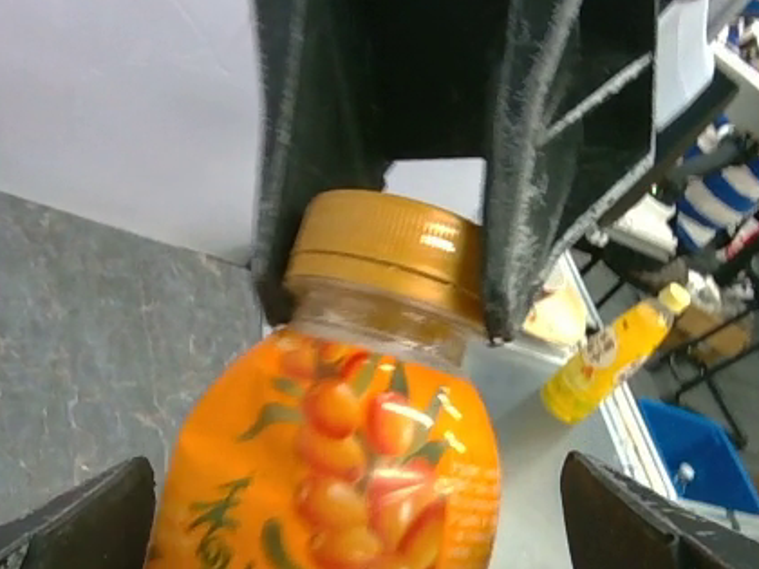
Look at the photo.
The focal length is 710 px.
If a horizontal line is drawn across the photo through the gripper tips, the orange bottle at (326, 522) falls below it.
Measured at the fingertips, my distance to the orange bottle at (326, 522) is 38 millimetres.
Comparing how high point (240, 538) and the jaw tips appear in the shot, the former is lower.
